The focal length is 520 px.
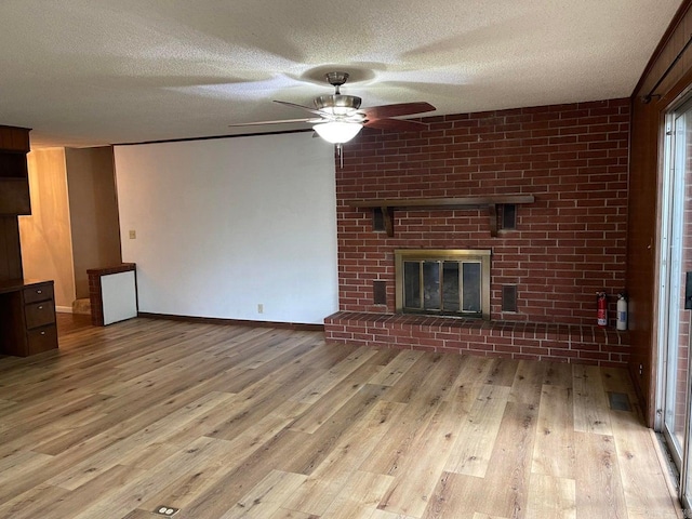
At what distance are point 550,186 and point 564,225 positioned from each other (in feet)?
1.21

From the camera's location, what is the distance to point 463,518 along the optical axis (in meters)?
2.29

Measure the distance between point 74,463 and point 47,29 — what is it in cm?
224

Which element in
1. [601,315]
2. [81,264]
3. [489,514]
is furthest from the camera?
[81,264]

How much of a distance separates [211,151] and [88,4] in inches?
158

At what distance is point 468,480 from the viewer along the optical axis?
2.61 meters

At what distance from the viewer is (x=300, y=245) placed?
18.8ft

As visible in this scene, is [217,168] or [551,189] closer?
[551,189]

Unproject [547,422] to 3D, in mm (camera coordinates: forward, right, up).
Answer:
(3256, 1263, -1019)

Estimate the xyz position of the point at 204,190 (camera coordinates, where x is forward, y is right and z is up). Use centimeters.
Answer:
(615, -167, 81)

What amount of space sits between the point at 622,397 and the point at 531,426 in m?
0.90

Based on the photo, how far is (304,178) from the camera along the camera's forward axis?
5625mm

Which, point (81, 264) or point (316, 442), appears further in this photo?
point (81, 264)

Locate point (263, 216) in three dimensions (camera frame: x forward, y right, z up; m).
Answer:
(5.88, -0.93, 0.48)

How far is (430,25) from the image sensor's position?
7.88ft

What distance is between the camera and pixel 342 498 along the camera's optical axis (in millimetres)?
2479

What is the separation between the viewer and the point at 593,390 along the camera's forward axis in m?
3.77

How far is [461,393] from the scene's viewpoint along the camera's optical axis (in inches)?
150

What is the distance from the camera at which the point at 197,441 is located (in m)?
3.12

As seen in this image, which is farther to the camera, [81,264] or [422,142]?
[81,264]

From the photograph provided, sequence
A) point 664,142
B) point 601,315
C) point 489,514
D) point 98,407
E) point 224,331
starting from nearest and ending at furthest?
point 489,514 < point 664,142 < point 98,407 < point 601,315 < point 224,331

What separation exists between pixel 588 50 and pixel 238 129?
12.1 feet

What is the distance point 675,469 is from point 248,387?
2.79m
